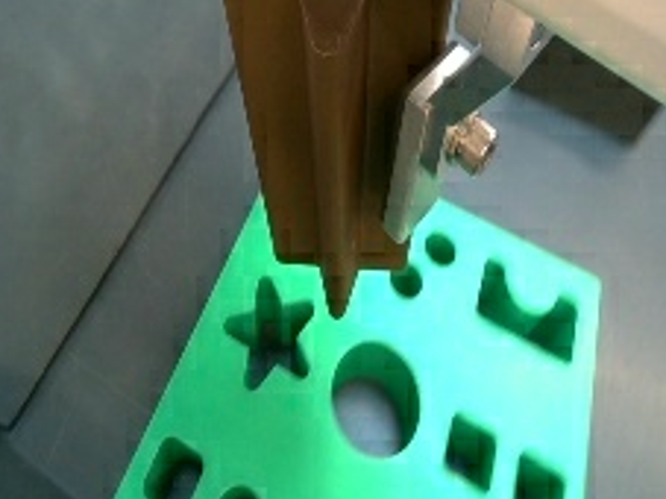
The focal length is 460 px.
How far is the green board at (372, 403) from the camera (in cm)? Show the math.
Actual span ≈ 25.5 cm
Edge pixels: (162, 403), (591, 403)
Span in the image = 591 - 162 = 429 px
Depth = focal length × actual span / span in the image = 460 × 25.5 / 429 = 27.3 cm
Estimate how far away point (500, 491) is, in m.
0.253
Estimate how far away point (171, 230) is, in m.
0.370
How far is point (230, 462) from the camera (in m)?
0.253
